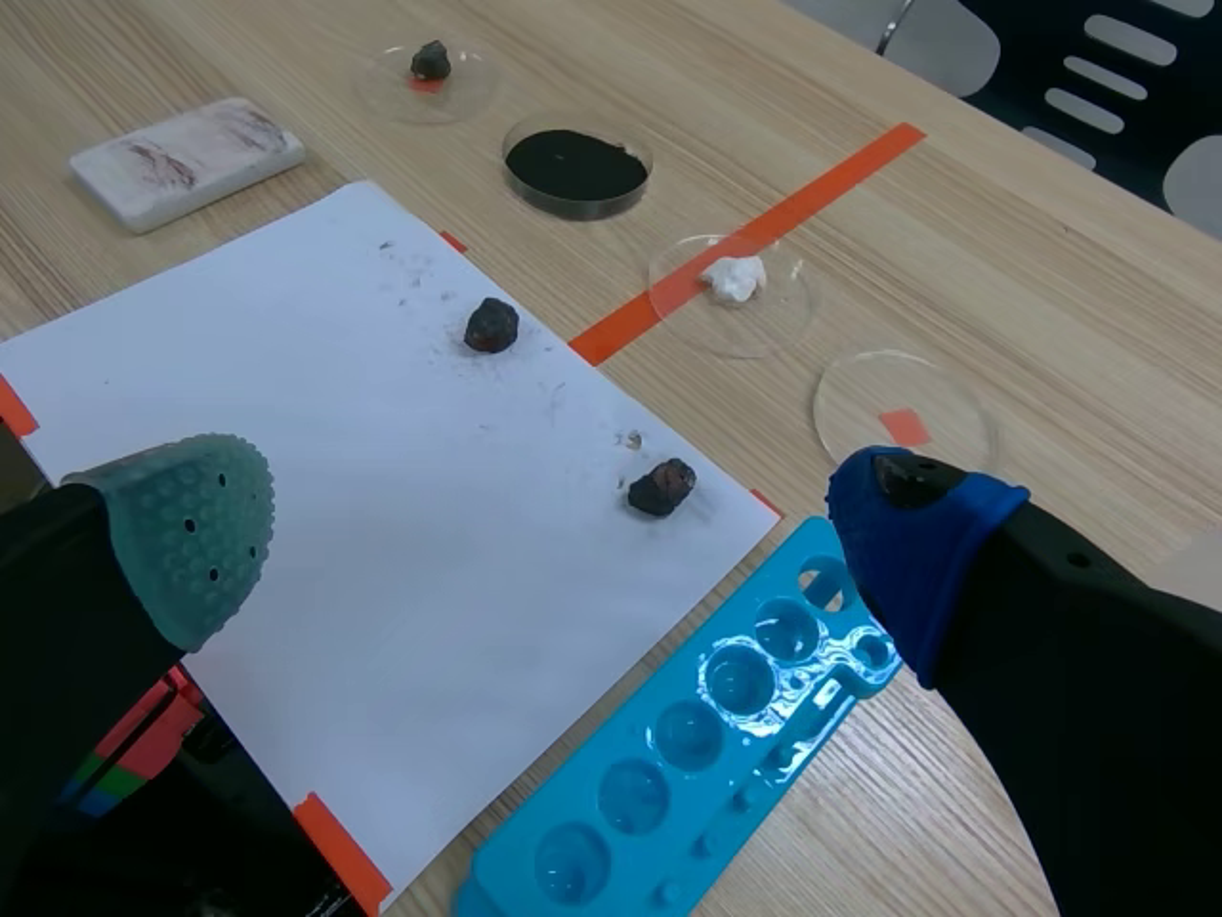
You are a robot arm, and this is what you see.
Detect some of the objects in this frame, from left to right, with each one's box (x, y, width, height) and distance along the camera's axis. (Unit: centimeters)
1. white paper sheet: [0, 183, 775, 711], 30.4 cm
2. clear petri dish: [357, 32, 143, 92], 47.1 cm
3. dark rock: [411, 40, 42, 40], 46.7 cm
4. blue plastic tube rack: [453, 520, 446, 397], 19.4 cm
5. dark rock: [464, 298, 55, 55], 35.0 cm
6. black powder dish: [502, 113, 151, 107], 44.3 cm
7. dark rock: [628, 458, 69, 60], 30.9 cm
8. clear petri dish: [649, 235, 172, 124], 39.7 cm
9. white crumpled lump: [699, 256, 67, 48], 39.2 cm
10. clear petri dish: [813, 350, 188, 122], 37.4 cm
11. black chair: [960, 0, 262, 208], 94.3 cm

